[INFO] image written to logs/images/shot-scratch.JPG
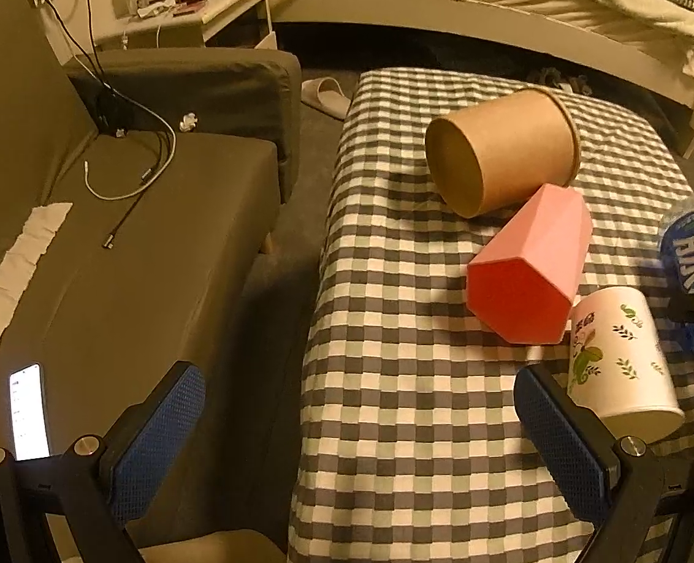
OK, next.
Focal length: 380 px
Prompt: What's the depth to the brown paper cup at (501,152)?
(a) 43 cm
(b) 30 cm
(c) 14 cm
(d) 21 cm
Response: (d)

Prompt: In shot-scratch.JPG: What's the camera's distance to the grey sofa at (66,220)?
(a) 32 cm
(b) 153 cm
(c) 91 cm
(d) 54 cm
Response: (d)

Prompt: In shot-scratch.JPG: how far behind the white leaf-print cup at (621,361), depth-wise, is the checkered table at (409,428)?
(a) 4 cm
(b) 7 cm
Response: (a)

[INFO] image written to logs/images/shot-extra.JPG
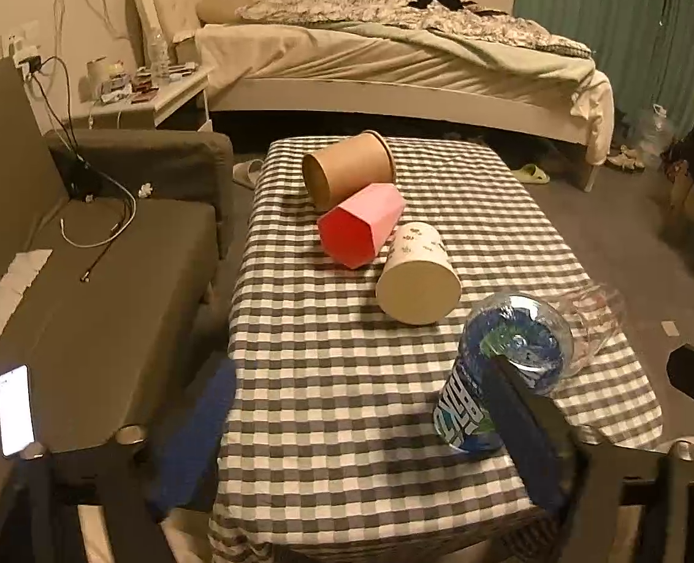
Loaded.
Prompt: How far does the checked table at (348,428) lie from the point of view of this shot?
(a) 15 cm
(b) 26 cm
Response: (b)

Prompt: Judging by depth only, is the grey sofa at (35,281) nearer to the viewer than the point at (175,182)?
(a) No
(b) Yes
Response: (b)

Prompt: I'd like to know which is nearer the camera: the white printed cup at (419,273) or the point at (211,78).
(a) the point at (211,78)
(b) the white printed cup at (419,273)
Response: (b)

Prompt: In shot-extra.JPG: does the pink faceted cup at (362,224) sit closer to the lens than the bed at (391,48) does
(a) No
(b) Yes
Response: (b)

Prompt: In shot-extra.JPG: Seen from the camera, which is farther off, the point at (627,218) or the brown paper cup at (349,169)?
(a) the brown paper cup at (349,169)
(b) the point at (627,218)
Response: (b)

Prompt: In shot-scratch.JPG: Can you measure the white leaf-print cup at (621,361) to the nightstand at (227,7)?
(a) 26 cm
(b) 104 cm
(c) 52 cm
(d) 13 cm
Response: (b)

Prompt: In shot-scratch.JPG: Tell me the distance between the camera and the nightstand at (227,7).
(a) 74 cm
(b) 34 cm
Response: (a)

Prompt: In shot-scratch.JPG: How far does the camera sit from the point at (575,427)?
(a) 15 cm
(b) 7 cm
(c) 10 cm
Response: (b)

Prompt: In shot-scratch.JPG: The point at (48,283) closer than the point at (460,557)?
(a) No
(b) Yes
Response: (a)

